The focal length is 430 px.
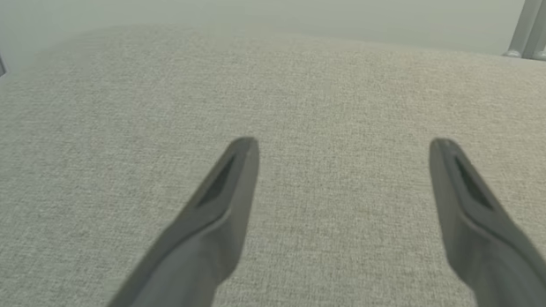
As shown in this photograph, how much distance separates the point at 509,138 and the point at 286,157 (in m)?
0.151

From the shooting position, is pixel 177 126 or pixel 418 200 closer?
pixel 418 200

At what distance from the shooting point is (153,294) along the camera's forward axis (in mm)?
73

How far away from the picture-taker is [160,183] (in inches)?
9.72

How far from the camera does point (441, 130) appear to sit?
0.281m

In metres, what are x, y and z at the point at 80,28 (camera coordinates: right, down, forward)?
(-0.312, -0.206, 0.744)

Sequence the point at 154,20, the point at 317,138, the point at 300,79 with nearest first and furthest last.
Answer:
the point at 317,138 → the point at 300,79 → the point at 154,20

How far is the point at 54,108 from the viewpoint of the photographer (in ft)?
1.014

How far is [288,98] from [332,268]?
0.145 m

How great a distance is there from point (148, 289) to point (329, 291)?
0.133 meters

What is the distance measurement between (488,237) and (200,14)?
0.684 metres

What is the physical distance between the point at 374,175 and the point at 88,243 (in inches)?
5.90

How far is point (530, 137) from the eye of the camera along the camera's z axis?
0.901 ft

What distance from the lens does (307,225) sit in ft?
0.721

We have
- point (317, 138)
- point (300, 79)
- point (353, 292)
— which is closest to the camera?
point (353, 292)

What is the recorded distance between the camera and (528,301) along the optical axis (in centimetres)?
6.6

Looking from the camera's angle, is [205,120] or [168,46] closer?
[205,120]

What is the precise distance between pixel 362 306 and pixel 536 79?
276mm

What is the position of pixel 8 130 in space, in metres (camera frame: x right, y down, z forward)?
(-0.165, -0.015, 0.293)

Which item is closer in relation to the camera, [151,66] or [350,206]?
[350,206]

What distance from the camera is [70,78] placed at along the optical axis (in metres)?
0.344

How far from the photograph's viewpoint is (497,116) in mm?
294

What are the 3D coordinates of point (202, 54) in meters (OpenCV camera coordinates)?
(-0.058, -0.084, 0.373)
